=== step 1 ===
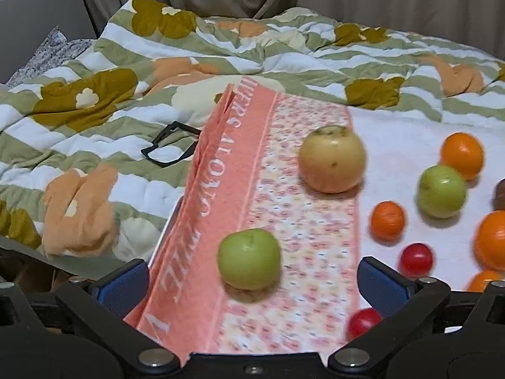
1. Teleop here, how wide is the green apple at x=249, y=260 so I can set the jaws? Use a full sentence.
The span of the green apple at x=249, y=260 from edge to edge is 2.0 inches.
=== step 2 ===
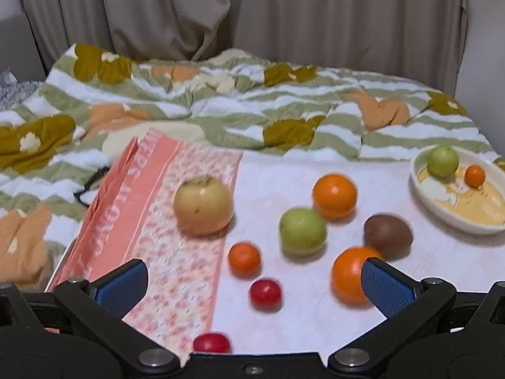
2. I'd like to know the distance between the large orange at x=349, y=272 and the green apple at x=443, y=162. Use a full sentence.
distance from the large orange at x=349, y=272 to the green apple at x=443, y=162 is roughly 10.8 inches
